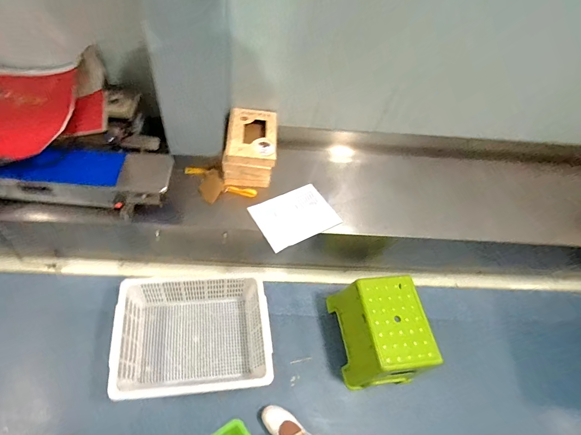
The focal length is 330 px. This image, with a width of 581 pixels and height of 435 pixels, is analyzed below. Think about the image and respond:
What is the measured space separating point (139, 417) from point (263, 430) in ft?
1.420

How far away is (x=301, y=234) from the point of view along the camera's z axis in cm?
114.6

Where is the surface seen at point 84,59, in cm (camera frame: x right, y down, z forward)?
(-65.3, -50.2, 96.3)

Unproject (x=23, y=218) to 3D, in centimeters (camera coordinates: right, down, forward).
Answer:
(-93.9, 0.2, 104.5)

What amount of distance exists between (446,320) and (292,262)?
697 millimetres

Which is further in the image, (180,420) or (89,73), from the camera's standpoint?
(180,420)

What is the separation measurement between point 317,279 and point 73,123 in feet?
3.594

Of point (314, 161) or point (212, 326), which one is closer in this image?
point (212, 326)

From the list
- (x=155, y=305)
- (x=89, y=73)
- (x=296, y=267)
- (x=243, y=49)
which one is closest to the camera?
(x=89, y=73)

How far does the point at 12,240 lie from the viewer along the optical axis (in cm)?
107.3

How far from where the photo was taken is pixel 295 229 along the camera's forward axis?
1.153 meters

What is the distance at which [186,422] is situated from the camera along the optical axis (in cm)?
110.8

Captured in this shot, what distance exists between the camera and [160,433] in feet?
3.497

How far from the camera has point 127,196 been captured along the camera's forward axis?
0.971 meters

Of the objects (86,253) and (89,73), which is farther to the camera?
(86,253)

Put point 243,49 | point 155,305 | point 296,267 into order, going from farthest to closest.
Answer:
point 296,267, point 155,305, point 243,49

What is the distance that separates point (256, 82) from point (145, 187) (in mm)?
547

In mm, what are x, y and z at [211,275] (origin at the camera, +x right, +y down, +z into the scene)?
(-348, 250, 1378)

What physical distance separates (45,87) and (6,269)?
732mm

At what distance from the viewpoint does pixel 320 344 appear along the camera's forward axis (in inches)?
51.52

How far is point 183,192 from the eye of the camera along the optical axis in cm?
121.7

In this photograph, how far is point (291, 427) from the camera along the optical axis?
1.097m

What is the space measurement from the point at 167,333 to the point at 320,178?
0.913 m
